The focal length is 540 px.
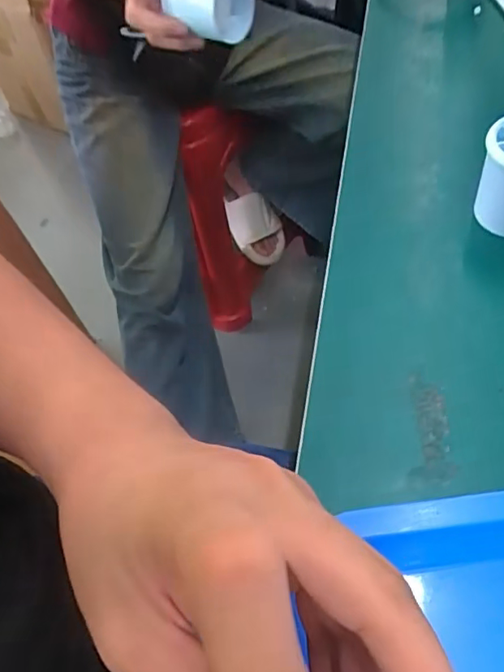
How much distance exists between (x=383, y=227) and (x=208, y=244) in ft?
2.640

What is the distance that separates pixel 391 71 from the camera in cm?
49.1

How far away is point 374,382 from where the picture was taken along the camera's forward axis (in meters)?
0.308

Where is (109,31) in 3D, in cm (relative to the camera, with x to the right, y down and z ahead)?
(-19.3, -41.5, 82.5)

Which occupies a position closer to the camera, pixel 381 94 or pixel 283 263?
pixel 381 94

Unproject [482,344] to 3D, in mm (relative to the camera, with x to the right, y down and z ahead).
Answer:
(142, 6, 326)

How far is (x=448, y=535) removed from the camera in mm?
231

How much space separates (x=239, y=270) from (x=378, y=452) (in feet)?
3.217

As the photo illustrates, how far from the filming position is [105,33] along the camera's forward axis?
32.94 inches

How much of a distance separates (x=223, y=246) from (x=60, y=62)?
1.433 feet

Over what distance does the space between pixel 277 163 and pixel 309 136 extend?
0.122m

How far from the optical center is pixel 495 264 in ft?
1.185

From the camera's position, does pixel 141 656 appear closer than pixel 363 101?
Yes

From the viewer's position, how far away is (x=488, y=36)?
533 millimetres

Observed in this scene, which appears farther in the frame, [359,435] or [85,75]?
[85,75]

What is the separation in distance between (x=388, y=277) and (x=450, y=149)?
5.60 inches

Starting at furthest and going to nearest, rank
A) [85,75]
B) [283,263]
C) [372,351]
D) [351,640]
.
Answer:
[283,263] > [85,75] > [372,351] > [351,640]

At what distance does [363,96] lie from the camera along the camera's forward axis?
0.495 m

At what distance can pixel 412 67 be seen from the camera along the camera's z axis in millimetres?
501

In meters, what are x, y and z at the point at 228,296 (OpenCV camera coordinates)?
(-0.050, -0.084, 1.243)

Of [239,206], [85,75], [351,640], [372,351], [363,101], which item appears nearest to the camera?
[351,640]

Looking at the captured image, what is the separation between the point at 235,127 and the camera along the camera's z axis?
0.974 meters

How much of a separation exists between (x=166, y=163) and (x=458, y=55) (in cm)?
44.3
